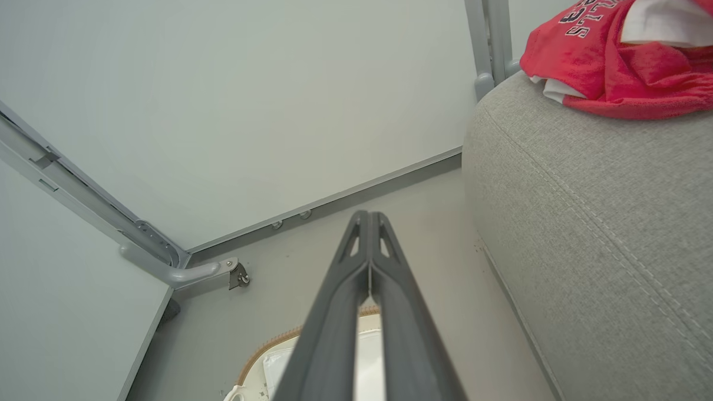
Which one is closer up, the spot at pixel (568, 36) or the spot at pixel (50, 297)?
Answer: The spot at pixel (568, 36).
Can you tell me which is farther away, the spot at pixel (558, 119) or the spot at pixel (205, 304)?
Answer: The spot at pixel (205, 304).
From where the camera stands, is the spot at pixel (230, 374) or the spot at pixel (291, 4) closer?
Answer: The spot at pixel (291, 4).
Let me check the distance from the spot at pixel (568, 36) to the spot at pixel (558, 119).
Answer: 7.5cm.
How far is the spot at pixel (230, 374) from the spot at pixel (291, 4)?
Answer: 80.1cm.
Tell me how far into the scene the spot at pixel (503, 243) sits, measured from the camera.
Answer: 33.2cm.
